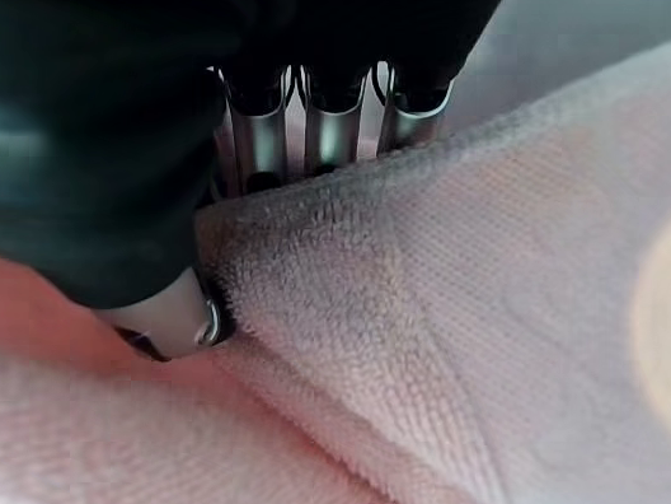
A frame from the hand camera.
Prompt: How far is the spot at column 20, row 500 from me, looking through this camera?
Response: The camera is 7.4 cm from the spot at column 20, row 500.

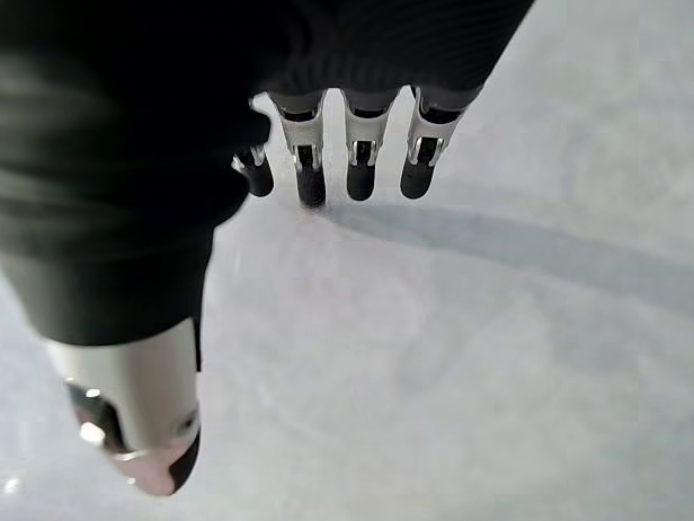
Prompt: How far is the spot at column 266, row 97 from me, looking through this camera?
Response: The camera is 21.1 cm from the spot at column 266, row 97.

